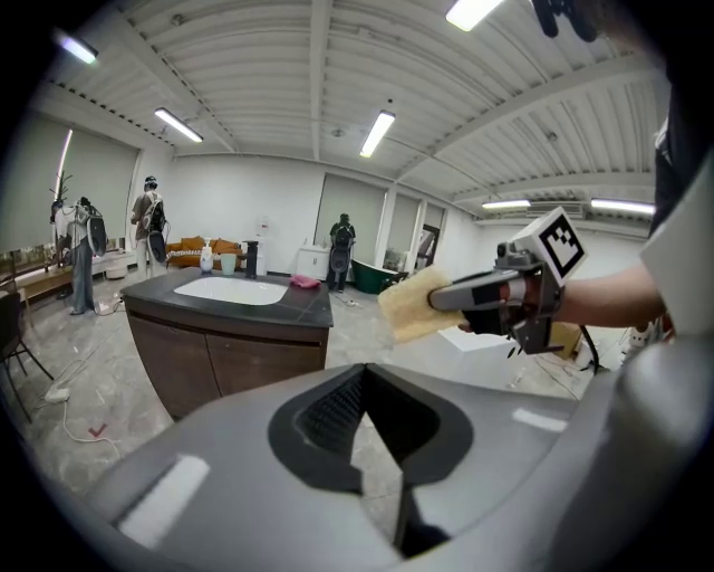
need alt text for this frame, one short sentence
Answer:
Fisheye view of a bright room with a sink vanity, a gripper in front and people in the background.
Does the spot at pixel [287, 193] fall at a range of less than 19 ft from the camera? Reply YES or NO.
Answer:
YES
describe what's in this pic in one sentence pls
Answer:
A wide-angle gripper camera shows an arm with a marker-tagged device holding a yellowish sponge near a dark sink cabinet, with several people wearing backpack-like gear further back in a white-walled room.
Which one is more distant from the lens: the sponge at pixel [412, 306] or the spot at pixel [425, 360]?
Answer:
spot at pixel [425, 360]
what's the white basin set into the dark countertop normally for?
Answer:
Washing hands or face
